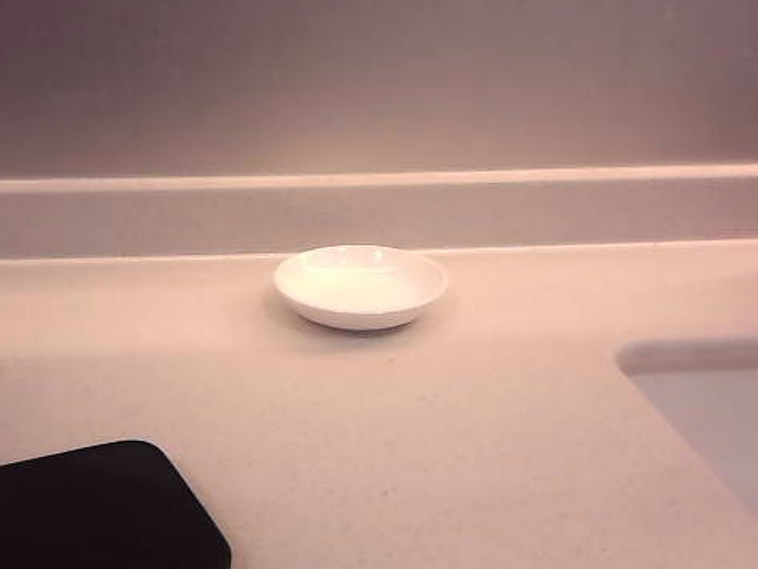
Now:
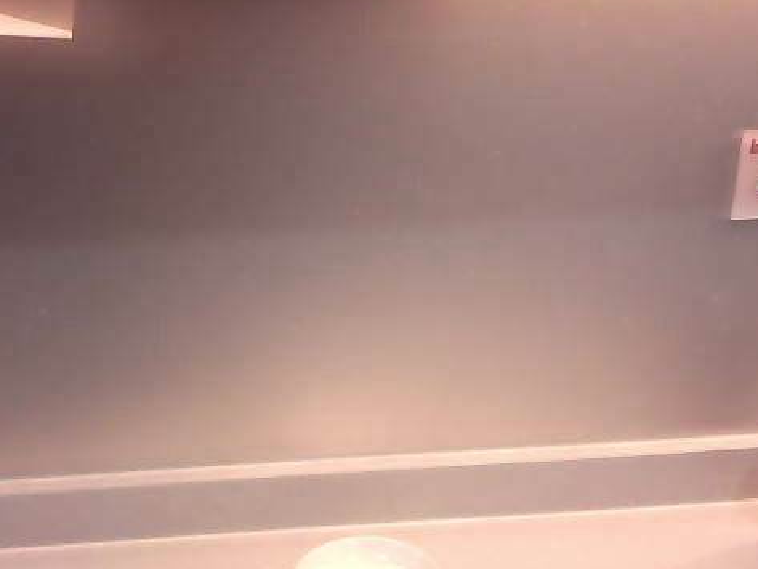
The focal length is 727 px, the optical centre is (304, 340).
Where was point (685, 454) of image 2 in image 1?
[713, 177]
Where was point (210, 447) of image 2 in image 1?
[188, 154]
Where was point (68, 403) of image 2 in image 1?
[23, 86]
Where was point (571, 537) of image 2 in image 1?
[583, 261]
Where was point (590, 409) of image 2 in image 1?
[614, 124]
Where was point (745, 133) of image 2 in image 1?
out of view
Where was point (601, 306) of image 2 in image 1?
out of view
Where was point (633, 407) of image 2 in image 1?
[661, 124]
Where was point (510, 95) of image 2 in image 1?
out of view
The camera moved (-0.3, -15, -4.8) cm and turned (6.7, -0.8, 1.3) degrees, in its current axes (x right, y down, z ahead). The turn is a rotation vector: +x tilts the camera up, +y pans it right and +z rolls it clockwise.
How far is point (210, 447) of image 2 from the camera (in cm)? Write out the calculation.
In image 1: (188, 154)
Lens distortion: small
With the camera's turn undone = (188, 154) rotated by (-6.7, 0.8, -1.3) degrees = (198, 245)
Disparity in y = 245 - 447 = -202 px
Pixels from centre = 245 - 340 = -95 px
Depth = (focal length * move down - pixels from centre * move ahead) / disparity = (727 * (-15) - (-95) * (-4.8)) / (-202) = (-10905 - 456) / (-202) = -11361 / (-202) = 56.2 cm
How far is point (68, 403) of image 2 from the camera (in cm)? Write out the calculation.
In image 1: (23, 86)
Lens distortion: small
With the camera's turn undone = (23, 86) rotated by (-6.7, 0.8, -1.3) degrees = (39, 185)
Disparity in y = 185 - 403 = -218 px
Pixels from centre = 185 - 340 = -155 px
Depth = (focal length * move down - pixels from centre * move ahead) / disparity = (727 * (-15) - (-155) * (-4.8)) / (-218) = (-10905 - 744) / (-218) = -11649 / (-218) = 53.4 cm
